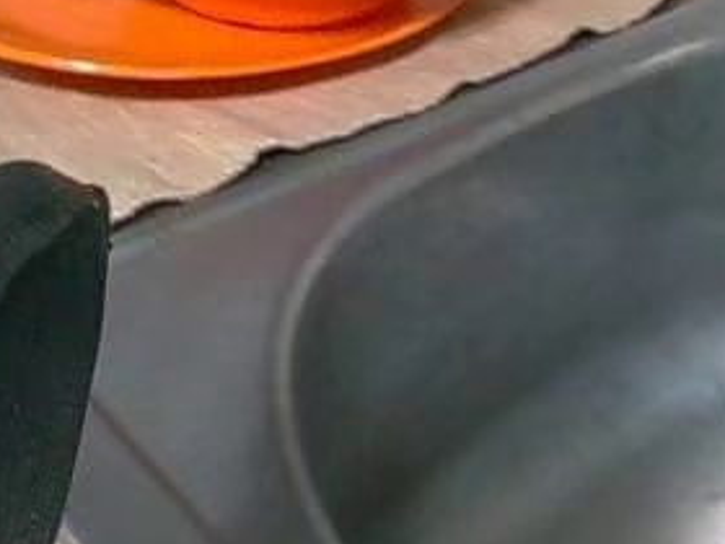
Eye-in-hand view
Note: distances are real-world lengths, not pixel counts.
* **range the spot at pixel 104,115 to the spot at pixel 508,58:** 13.6 centimetres
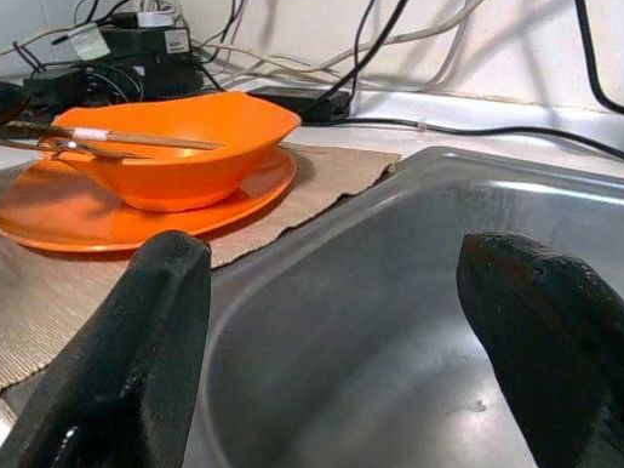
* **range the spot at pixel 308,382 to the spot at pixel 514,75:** 35.7 centimetres
